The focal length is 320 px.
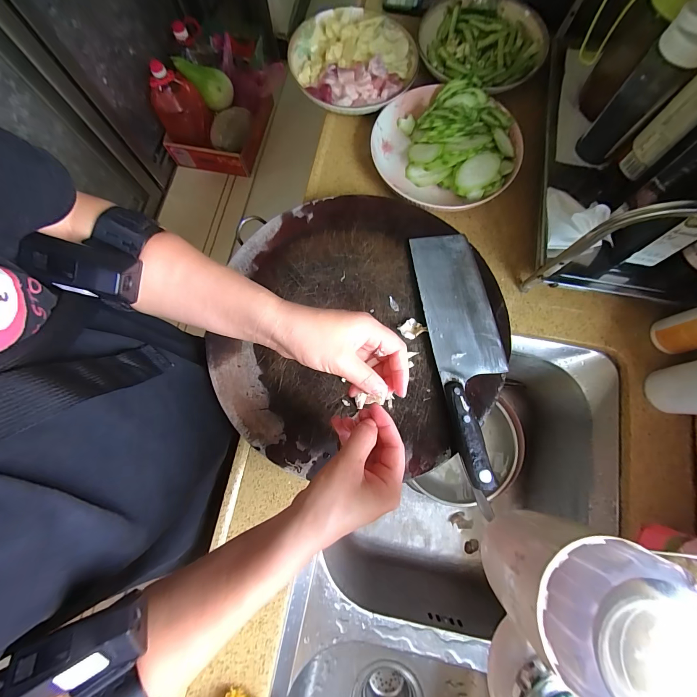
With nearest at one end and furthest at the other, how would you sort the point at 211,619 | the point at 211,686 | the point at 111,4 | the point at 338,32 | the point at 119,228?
the point at 211,619 < the point at 119,228 < the point at 211,686 < the point at 338,32 < the point at 111,4

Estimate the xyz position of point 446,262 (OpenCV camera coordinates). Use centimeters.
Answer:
(12.3, -10.8, 40.1)

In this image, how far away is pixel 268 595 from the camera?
0.753 feet

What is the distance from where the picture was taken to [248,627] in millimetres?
351

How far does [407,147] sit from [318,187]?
14.9 cm

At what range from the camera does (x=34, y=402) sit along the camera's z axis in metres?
0.180

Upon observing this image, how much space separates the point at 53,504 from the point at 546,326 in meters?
0.511

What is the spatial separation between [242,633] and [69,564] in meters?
0.232

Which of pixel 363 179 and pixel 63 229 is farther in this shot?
pixel 363 179

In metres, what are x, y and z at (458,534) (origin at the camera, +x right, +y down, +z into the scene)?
(0.191, 0.323, 0.553)

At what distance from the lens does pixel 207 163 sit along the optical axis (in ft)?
4.204

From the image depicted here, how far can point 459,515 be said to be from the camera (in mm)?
559

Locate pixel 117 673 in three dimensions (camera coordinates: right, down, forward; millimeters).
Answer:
(-152, 213, 209)

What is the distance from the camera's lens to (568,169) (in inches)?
17.70

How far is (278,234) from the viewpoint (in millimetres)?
416

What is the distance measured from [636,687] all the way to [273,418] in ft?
1.032

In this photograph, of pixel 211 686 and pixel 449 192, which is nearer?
pixel 211 686

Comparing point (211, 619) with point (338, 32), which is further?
point (338, 32)

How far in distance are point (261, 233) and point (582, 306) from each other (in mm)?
442

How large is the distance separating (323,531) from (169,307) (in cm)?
21.5

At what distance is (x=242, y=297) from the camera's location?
25.0cm

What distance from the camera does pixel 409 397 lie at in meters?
0.366

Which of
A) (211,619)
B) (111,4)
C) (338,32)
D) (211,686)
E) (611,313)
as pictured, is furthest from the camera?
(111,4)
